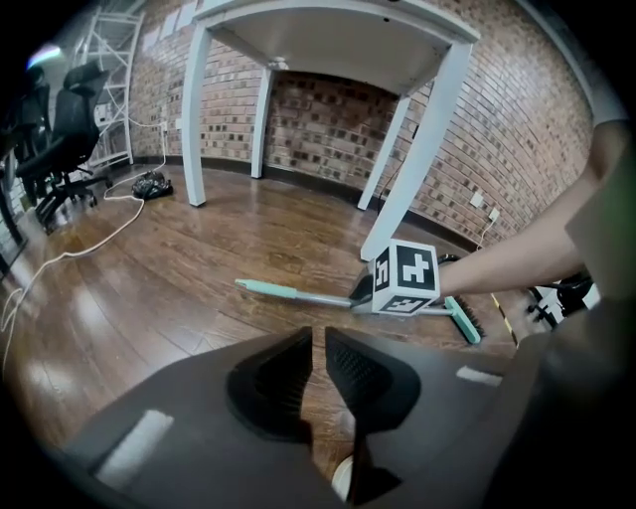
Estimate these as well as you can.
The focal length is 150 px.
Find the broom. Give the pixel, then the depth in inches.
<288, 294>, 11.6in
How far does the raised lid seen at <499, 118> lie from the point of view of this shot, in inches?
raised lid not visible
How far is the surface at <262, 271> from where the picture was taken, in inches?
15.0in
